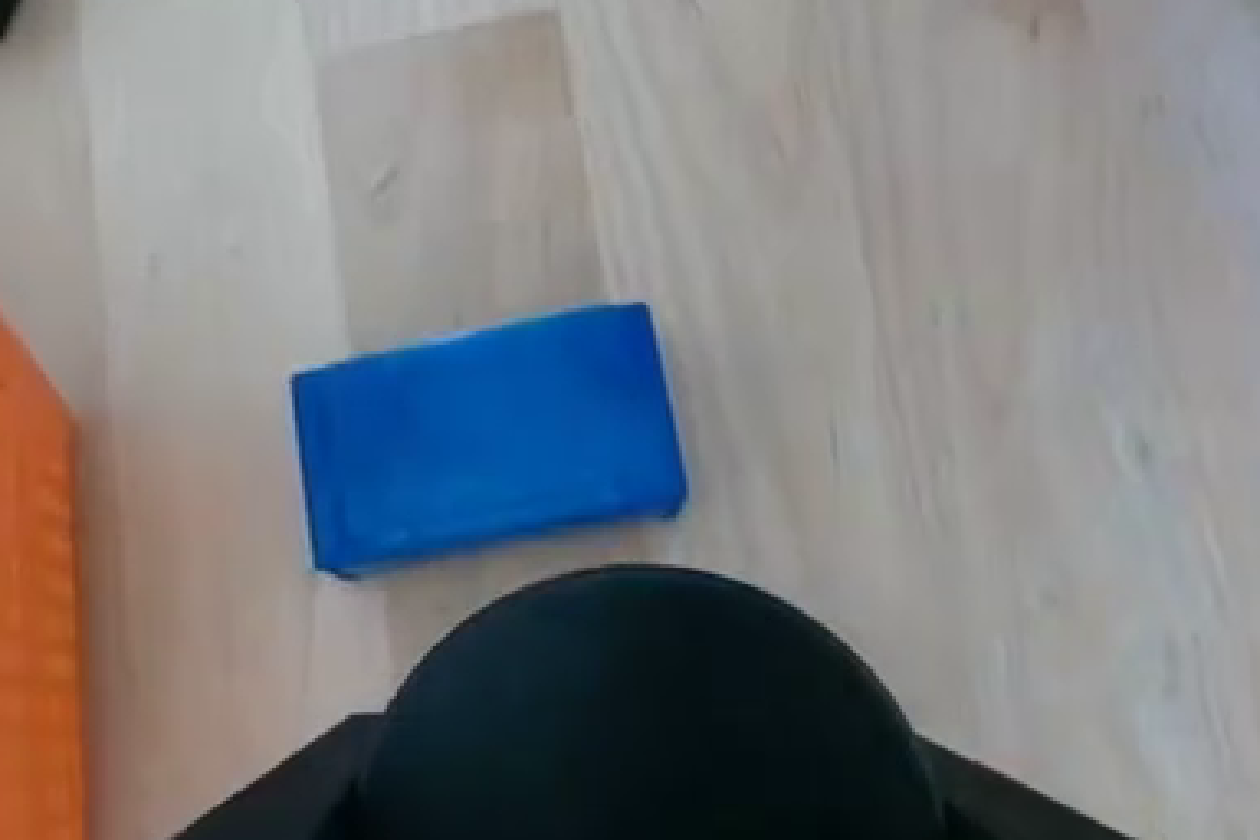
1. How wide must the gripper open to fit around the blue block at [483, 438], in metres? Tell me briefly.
Approximately 0.033 meters.
